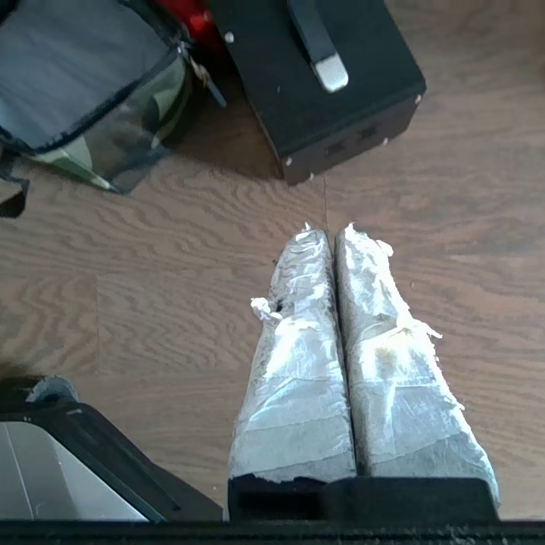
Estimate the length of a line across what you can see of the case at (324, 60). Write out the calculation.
Physical span ≈ 16.7 cm
Edges: (246, 95), (398, 28)
Apparent span = sqrt((398 - 246)^2 + (95 - 28)^2) = 166 px
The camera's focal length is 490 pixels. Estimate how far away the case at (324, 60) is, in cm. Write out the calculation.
Distance from the camera = focal length * physical span / apparent span = 490 * 16.7 / 166 = 49.3 cm
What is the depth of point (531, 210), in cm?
60.5
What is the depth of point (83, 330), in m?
0.64
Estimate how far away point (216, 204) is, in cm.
63.6
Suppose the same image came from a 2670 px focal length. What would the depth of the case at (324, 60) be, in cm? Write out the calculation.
Distance from the camera = focal length * physical span / apparent span = 2670 * 16.7 / 166 = 268.6 cm
